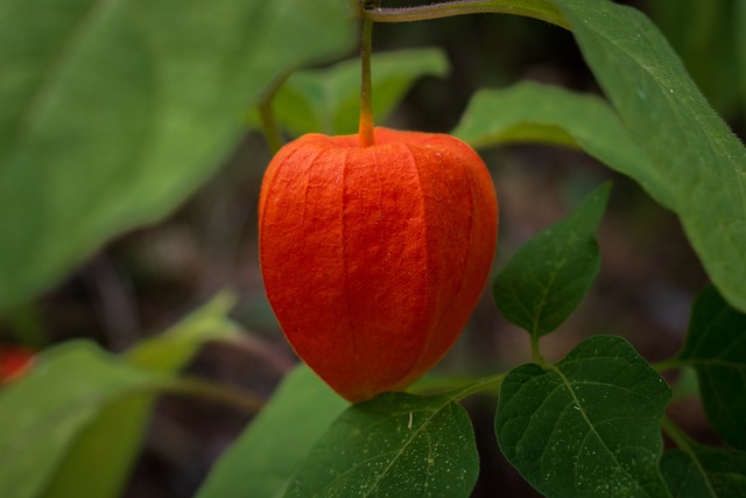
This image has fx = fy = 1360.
[request] how wide the thin stalk seen at (271, 116) is in m?
[reply] 0.003 m
[request] Ignore everything else; how wide is the chinese lantern pod seen at (375, 252) in m?
[reply] 0.044 m
[request] Estimate the real-world distance between the chinese lantern pod seen at (375, 252) and the thin stalk seen at (271, 116). Give it in m.
[reply] 0.049 m
[request] I'd like to know which is nearer the camera: the thin stalk seen at (271, 116) or the chinese lantern pod seen at (375, 252).
[reply] the chinese lantern pod
